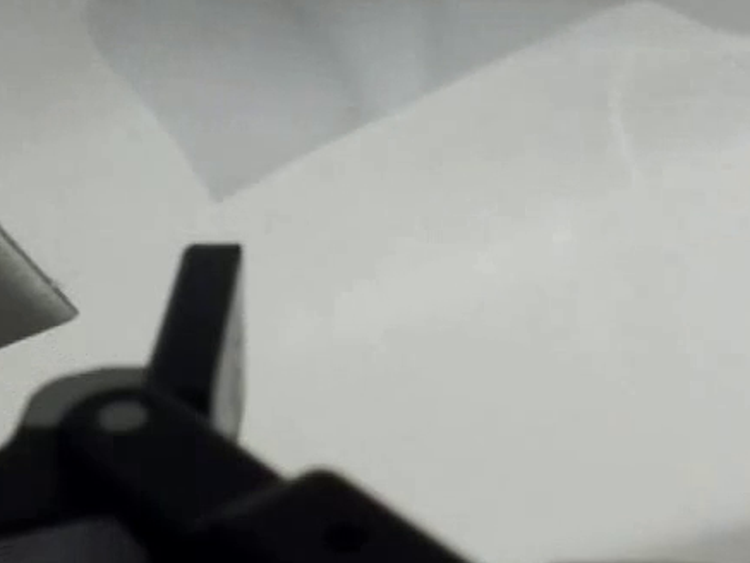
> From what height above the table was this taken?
15.9 cm
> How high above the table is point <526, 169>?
0.0 cm
